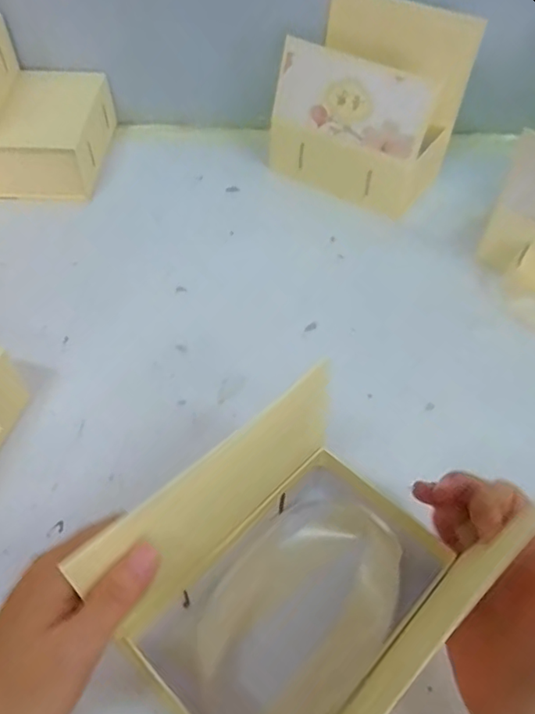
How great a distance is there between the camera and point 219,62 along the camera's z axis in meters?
0.664

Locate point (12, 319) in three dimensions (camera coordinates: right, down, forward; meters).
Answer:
(-0.220, -0.033, 0.474)

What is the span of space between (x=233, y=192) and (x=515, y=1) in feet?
1.138

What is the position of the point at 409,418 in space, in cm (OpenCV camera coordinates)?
(10.9, 4.7, 42.7)

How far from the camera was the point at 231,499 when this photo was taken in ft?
0.945

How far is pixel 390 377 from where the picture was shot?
1.477 ft

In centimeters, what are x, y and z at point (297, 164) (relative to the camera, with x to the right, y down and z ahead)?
(3.3, -20.8, 60.5)

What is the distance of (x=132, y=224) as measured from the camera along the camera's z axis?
558 millimetres

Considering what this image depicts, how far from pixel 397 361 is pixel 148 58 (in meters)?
0.480

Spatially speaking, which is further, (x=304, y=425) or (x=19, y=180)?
(x=19, y=180)

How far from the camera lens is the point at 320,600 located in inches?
12.77

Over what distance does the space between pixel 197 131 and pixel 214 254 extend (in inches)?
8.65

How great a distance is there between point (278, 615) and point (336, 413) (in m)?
0.157

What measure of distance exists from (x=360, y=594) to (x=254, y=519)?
76 mm

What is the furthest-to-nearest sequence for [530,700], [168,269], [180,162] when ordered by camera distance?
[180,162]
[168,269]
[530,700]

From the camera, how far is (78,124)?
1.871 feet

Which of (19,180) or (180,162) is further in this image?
(180,162)

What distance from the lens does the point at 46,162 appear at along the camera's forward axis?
555 millimetres

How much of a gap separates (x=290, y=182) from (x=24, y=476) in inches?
16.25

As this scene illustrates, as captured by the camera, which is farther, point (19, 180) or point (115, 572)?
point (19, 180)

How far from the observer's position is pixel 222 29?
647 millimetres

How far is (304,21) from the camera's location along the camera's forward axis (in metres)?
0.627

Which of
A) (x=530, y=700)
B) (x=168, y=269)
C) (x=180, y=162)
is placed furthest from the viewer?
(x=180, y=162)
